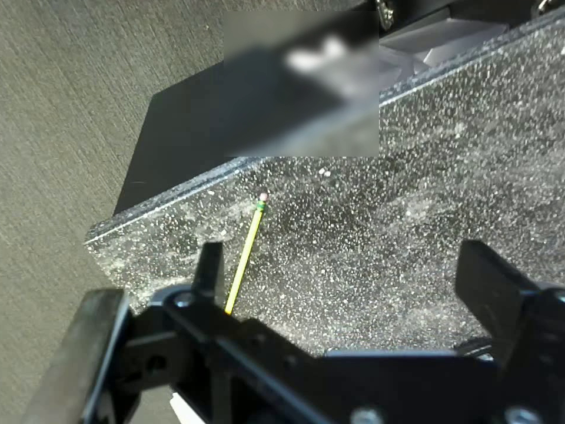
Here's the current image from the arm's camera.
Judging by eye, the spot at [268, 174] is 0.43 m from the camera.
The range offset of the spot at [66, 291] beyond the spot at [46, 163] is 0.20 m.
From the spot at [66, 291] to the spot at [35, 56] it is 0.74 m.
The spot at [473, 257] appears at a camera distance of 0.15 m.
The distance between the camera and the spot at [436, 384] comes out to 0.09 m.
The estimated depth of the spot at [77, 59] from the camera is 1.11 m.
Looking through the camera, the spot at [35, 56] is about 1.09 m away.
